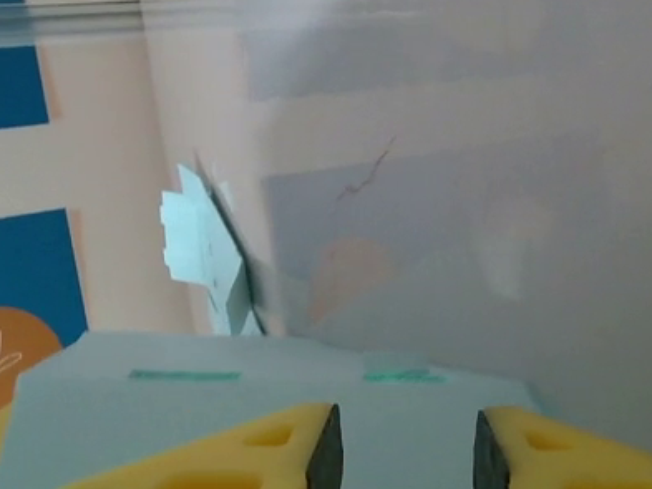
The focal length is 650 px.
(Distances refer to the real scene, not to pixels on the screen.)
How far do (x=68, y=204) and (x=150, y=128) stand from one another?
0.140 metres

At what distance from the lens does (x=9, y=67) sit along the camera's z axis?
832 millimetres

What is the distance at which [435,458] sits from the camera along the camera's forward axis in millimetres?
127

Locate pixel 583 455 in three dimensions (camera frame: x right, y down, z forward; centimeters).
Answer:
(2.9, 2.4, 7.3)

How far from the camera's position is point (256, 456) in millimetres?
76

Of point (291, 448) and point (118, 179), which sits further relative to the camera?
point (118, 179)

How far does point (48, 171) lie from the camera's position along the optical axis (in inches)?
33.75

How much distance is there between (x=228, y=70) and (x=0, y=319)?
61.0 centimetres

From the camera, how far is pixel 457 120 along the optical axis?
0.490 ft

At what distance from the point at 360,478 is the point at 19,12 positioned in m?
0.847

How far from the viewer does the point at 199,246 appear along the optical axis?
66.1 centimetres

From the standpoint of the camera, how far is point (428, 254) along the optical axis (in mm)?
178

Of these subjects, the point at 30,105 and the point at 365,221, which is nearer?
the point at 365,221

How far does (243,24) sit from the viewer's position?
33.1 centimetres

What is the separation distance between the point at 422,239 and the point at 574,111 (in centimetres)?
7.5

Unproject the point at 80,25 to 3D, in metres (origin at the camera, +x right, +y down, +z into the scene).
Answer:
(-0.307, -0.276, 0.838)

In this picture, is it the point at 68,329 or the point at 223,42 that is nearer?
the point at 223,42
